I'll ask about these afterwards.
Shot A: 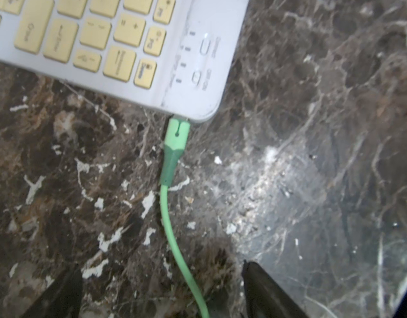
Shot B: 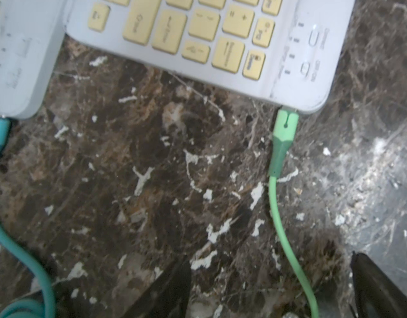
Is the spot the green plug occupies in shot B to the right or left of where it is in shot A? right
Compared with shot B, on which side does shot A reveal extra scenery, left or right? right
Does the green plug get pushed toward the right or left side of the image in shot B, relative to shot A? right
